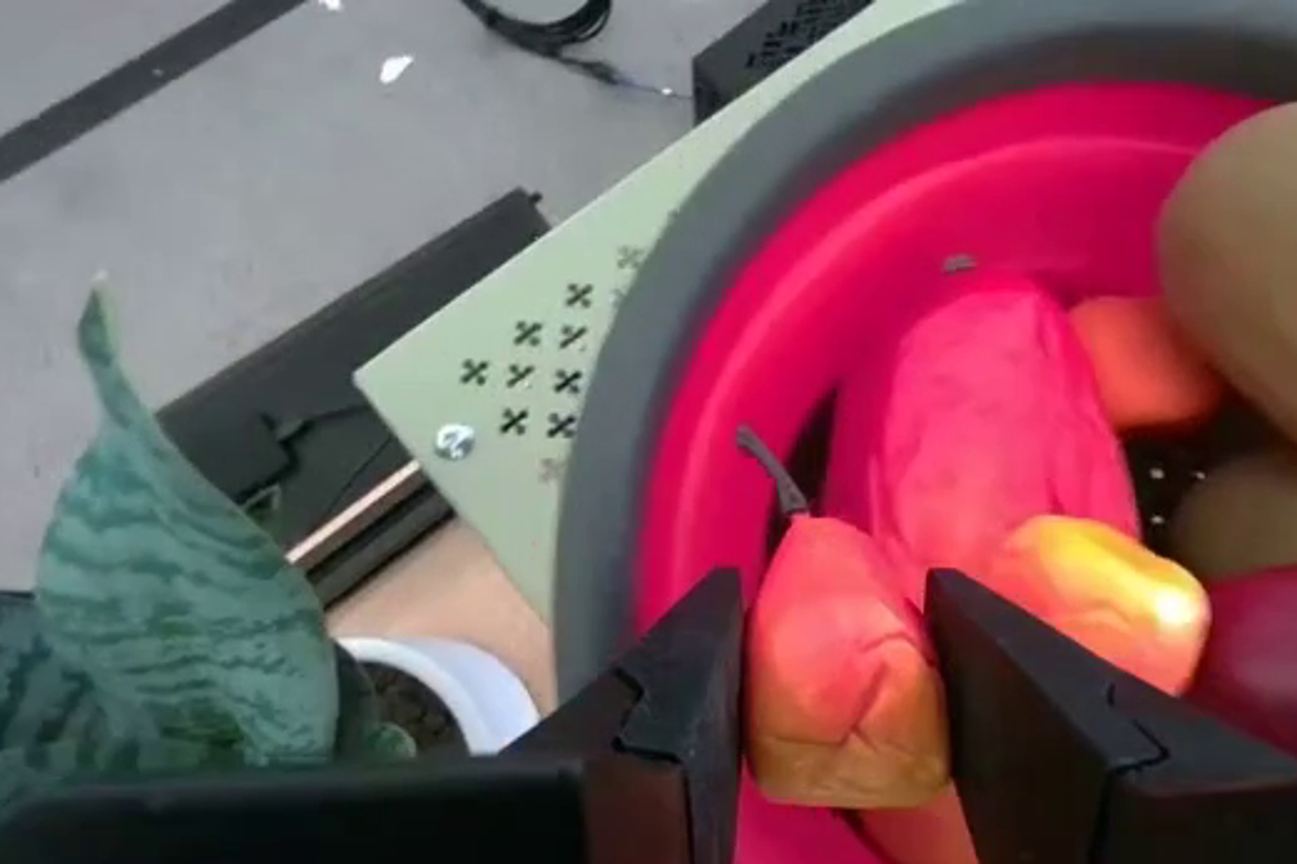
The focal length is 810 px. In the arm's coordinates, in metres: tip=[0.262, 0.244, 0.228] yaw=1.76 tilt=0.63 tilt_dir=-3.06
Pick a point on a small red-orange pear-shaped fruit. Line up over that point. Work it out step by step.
Small red-orange pear-shaped fruit: at (827, 653)
Going straight down, the gripper lands at: (837, 596)
Error right in the image ≈ -0.005 m
Error up in the image ≈ -0.008 m
Image right, in the arm's axes = (cos(yaw), sin(yaw)) = (cos(1.76), sin(1.76)) = (-0.188, 0.982)
Image up, in the arm's axes = (-sin(yaw), cos(yaw)) = (-0.982, -0.188)
Move = error right × image right + error up × image up = -0.005 × (-0.188, 0.982) + (-0.008) × (-0.982, -0.188) = (0.009, -0.003) m
Target = tip + move = (0.262, 0.244) + (0.009, -0.003) = (0.271, 0.241) m
Length of the move = √(0.009² + (-0.003)²) = 0.009 m
Lined up to begin with (within 0.02 m)? 0.009 < 0.02, so yes
